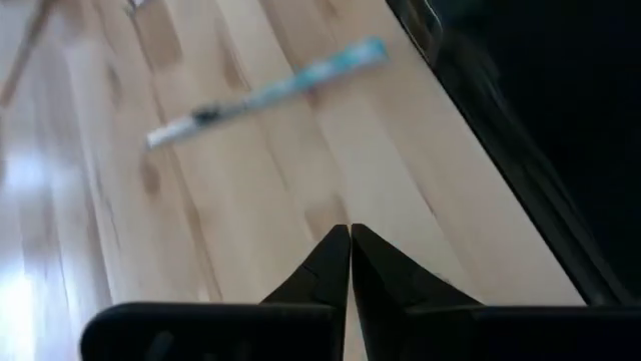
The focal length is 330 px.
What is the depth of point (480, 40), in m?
0.225
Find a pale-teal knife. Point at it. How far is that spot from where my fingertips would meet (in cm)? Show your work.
Where the fingertips would meet: at (352, 240), depth ≈ 11.0 cm
Pale-teal knife: at (270, 90), depth ≈ 26.6 cm
Ahead = object depth − fingertip depth = 26.6 − 11.0 = 15.6 cm
Right of the fingertips ≈ -5.2 cm
Down from the fingertips ≈ -9.5 cm
Straight-line distance = √(ahead² + right² + down²) = √(15.6² + (-5.2)² + (-9.5)²) = 19.0 cm
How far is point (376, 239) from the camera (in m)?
0.092
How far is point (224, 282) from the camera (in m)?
0.243
